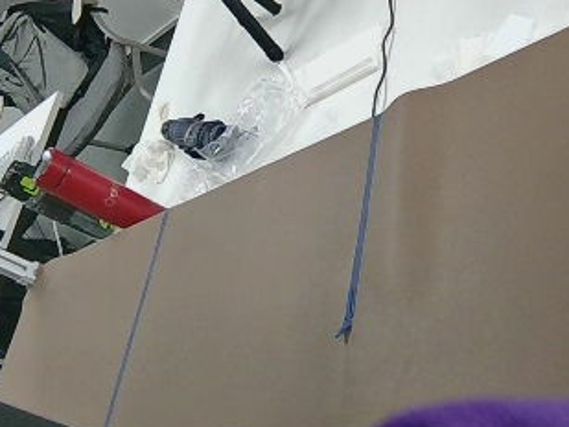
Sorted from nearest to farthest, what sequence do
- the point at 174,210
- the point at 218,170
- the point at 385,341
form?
the point at 385,341, the point at 174,210, the point at 218,170

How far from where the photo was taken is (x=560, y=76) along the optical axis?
0.710 m

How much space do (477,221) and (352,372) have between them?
17.1 centimetres

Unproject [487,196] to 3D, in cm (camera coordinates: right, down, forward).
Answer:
(17.1, -1.5, 71.9)

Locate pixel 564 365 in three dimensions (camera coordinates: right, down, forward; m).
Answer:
(0.192, 0.104, 0.592)

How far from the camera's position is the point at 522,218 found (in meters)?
0.677

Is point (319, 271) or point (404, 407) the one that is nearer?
point (404, 407)

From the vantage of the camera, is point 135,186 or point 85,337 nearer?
point 85,337

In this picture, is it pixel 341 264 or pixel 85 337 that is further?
pixel 85 337

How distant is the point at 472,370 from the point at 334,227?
0.255m

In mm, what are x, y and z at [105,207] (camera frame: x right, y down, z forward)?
(-278, -10, 1327)

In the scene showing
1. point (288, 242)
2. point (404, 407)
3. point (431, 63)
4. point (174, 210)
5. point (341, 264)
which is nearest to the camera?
point (404, 407)

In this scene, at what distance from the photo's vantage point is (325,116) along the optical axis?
1169 millimetres

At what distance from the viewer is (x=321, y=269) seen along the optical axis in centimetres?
85.2

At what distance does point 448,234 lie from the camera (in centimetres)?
73.3

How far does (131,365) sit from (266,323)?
0.258 meters

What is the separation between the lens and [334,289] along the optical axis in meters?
0.822

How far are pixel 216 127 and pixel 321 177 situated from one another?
0.453m

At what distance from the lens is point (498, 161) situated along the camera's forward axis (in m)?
0.724

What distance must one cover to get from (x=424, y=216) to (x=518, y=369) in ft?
0.616

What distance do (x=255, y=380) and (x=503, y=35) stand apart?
0.467m

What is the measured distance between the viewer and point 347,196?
34.37 inches

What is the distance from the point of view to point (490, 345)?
64.8 centimetres
